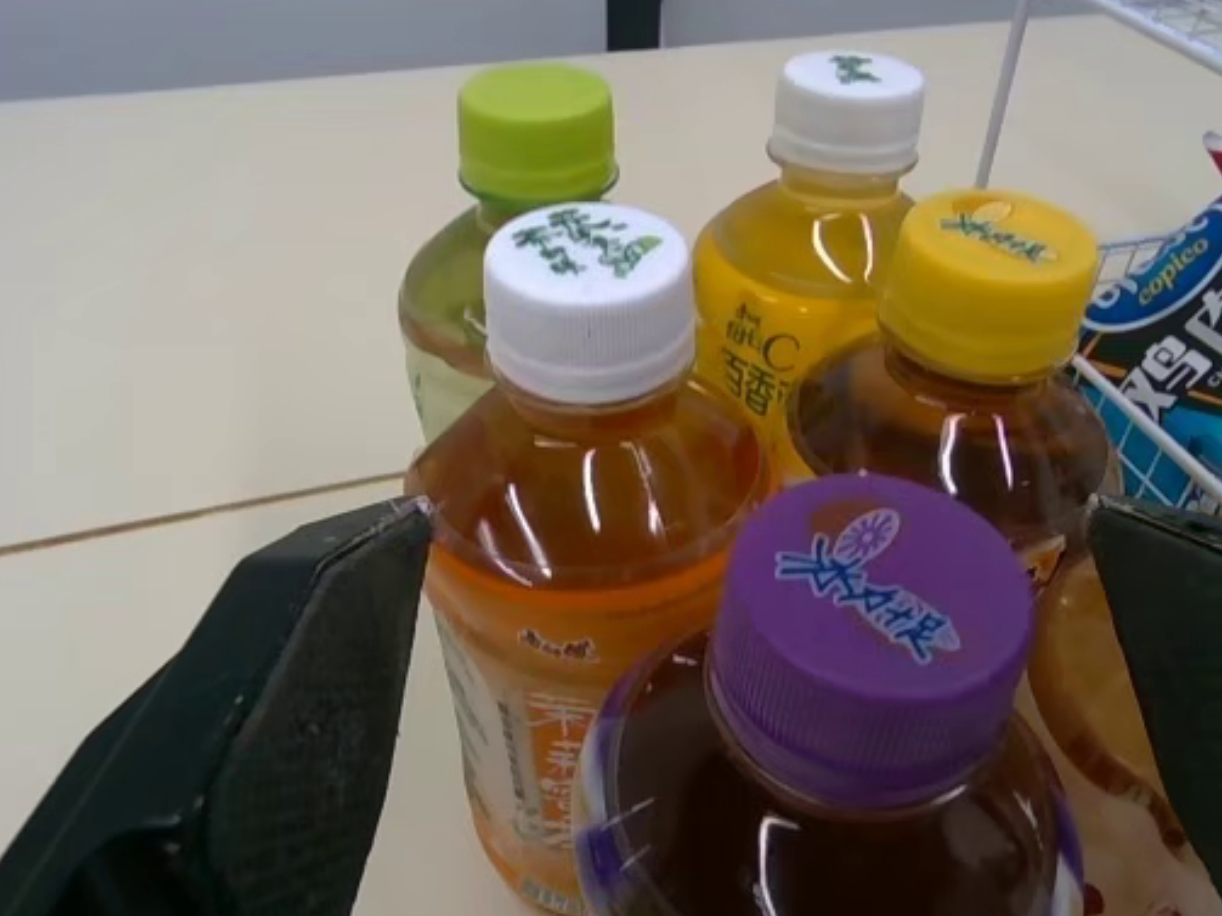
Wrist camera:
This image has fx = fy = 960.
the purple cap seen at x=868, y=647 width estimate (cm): 2.7
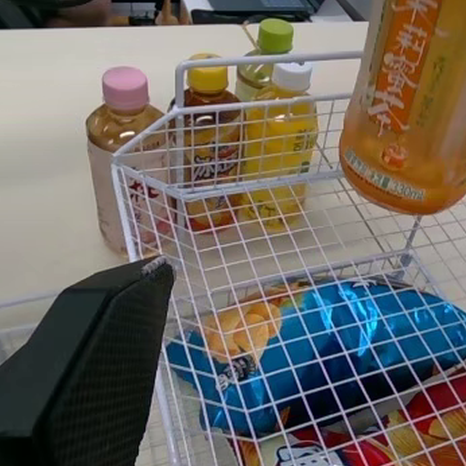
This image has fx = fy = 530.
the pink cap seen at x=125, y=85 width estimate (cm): 3.1
